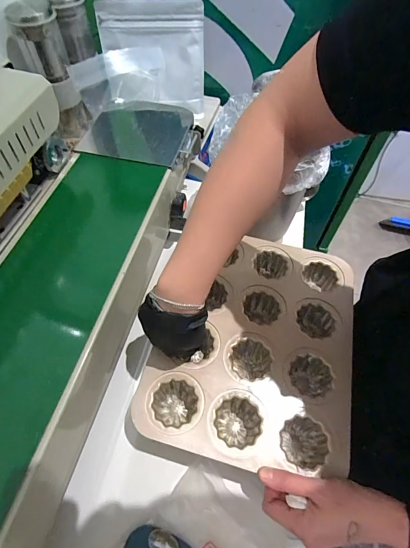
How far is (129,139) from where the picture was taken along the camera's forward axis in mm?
536

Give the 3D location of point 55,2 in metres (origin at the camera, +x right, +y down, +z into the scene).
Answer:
(-0.264, -0.480, 0.562)

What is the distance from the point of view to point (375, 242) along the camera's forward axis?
154.8 centimetres

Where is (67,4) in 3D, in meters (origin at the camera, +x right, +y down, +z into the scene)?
(-0.245, -0.480, 0.566)

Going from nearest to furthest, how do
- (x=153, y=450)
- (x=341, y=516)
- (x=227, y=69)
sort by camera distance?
1. (x=341, y=516)
2. (x=153, y=450)
3. (x=227, y=69)

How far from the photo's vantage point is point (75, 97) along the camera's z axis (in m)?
0.639

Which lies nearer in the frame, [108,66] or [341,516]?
[341,516]

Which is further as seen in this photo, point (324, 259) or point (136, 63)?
point (136, 63)

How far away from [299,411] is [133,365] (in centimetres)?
23.2

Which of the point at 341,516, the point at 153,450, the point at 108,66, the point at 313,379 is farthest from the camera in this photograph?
the point at 108,66

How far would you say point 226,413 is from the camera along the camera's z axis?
0.420 m

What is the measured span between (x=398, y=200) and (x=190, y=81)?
4.458 ft

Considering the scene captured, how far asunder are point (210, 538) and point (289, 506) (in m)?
0.097

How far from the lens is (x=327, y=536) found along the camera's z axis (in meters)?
0.304

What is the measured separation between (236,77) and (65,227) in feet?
1.673

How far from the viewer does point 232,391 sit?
393 mm

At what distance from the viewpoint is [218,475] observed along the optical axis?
0.385m

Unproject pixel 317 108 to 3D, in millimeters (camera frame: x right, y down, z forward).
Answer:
(99, -144, 277)

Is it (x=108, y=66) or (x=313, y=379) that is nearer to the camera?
(x=313, y=379)

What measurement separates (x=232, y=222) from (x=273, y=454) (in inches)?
10.29

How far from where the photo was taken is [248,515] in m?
0.361

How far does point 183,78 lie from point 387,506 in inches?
28.67

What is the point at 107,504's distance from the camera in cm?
36.6
